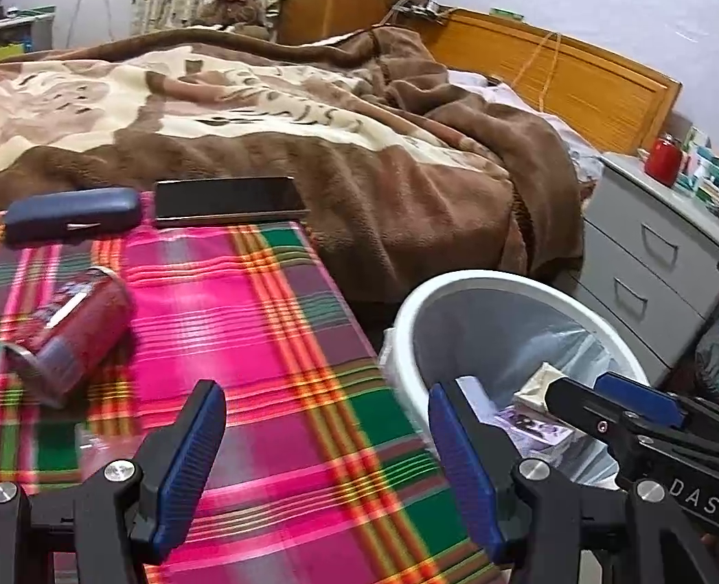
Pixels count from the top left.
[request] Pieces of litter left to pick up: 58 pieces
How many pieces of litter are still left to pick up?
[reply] There are 58 pieces of litter left to pick up.
[request] please estimate depth for pixel column 205, row 44
Measure in inches.
[reply] 49.4 inches
[request] Of the phone at column 229, row 202 and the brown blanket at column 267, row 106, which sits deeper in the scene?
[reply] The brown blanket
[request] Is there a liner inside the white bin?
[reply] Yes, the white bin has a plastic liner in it.
[request] Now find how far the brown blanket at column 267, row 106 is from the phone at column 229, row 202. Measure in inches.
[reply] 21.7 inches
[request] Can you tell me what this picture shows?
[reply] It shows a bedroom seen from behind black and blue gripper fingers, with a plaid-covered table holding a red can, a lined white bin beside it, and a blanket-covered bed behind.
